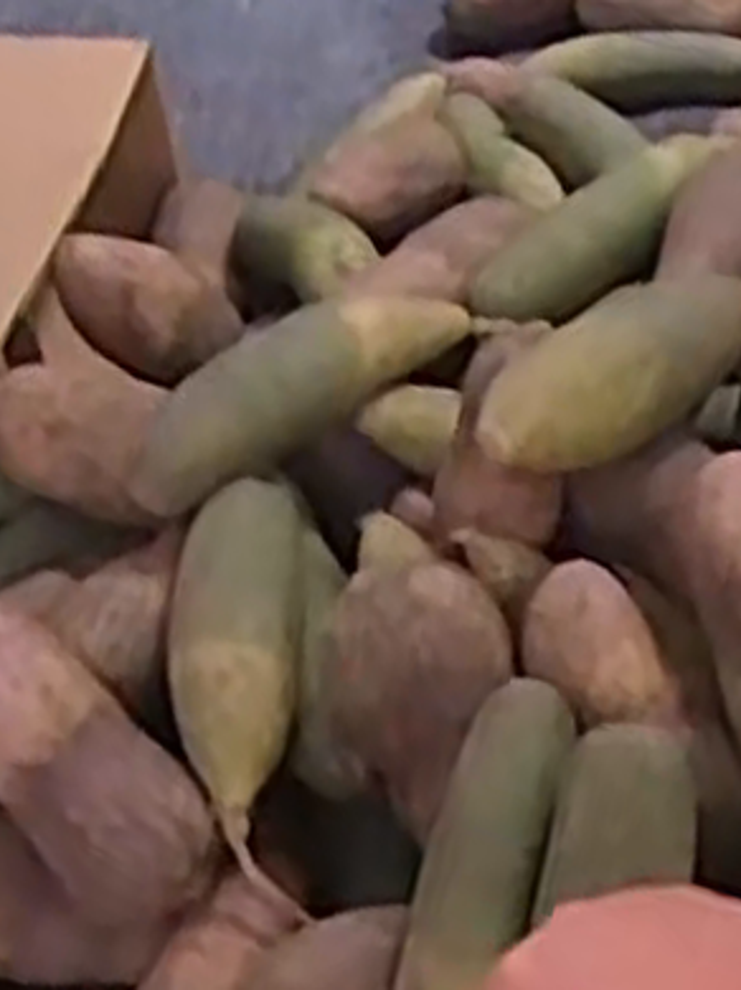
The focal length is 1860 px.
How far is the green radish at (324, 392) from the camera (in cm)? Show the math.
Opposite edges: (129, 494), (453, 302)
Physical size ≈ 18.6 cm
Size in the image = √((453 - 129)² + (494 - 302)²) = 377 px
Depth = focal length · physical size / size in the image = 1860 · 18.6 / 377 = 91.8 cm
